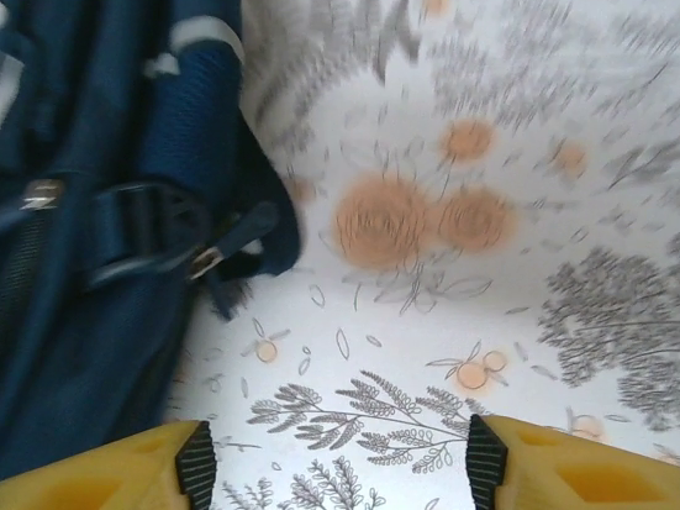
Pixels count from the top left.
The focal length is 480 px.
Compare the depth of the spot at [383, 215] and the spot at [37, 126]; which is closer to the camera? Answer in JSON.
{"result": "spot at [37, 126]"}
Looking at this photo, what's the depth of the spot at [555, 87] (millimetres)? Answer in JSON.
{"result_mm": 225}
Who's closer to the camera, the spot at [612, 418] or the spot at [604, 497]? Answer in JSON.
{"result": "spot at [604, 497]"}
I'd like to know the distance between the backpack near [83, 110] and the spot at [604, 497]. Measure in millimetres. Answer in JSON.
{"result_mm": 196}
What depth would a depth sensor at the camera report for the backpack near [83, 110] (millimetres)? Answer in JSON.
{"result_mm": 179}
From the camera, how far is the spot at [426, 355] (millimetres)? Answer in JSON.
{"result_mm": 205}
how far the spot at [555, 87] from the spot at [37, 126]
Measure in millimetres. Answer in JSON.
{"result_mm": 221}
